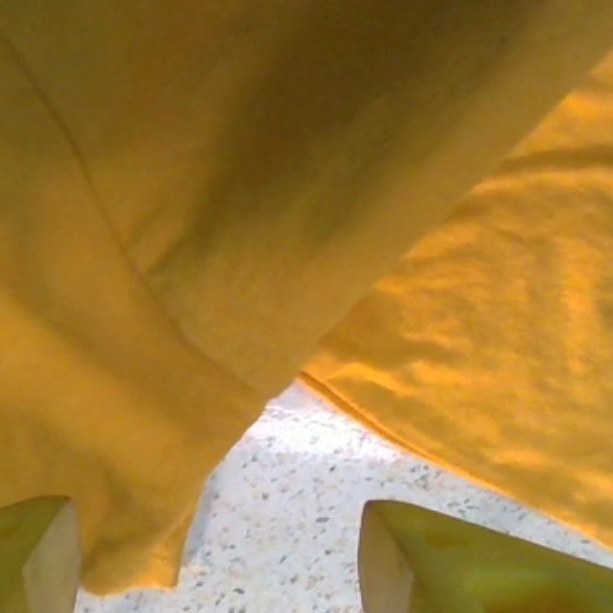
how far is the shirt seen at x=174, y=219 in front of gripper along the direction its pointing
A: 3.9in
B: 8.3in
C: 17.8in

A

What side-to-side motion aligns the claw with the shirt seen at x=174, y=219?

0.5in to the left.

